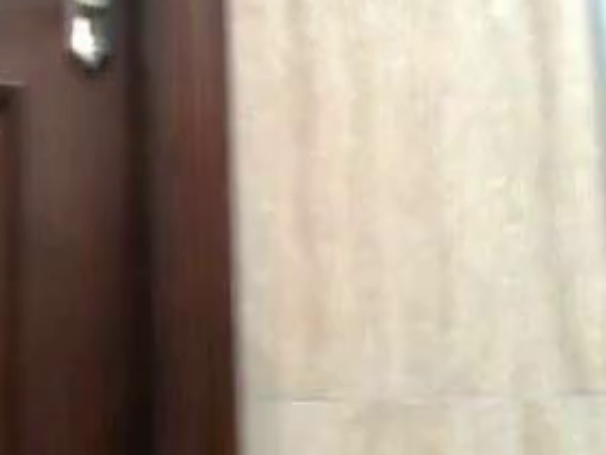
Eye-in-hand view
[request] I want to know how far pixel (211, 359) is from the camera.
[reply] 64.7 centimetres.
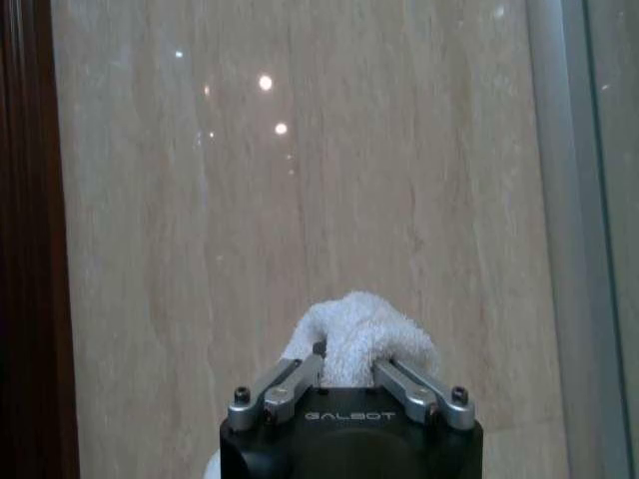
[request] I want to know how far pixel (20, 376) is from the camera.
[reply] 27.3 centimetres.
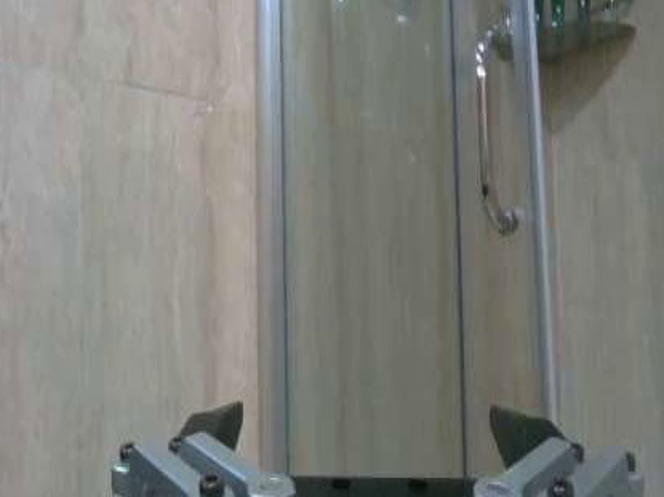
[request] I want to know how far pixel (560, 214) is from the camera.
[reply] 123.1 centimetres.
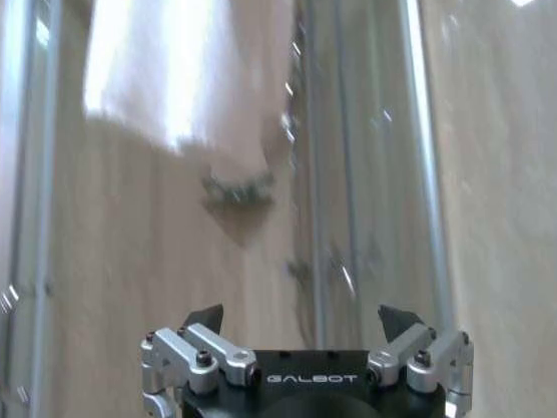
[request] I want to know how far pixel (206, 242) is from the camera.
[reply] 131.0 centimetres.
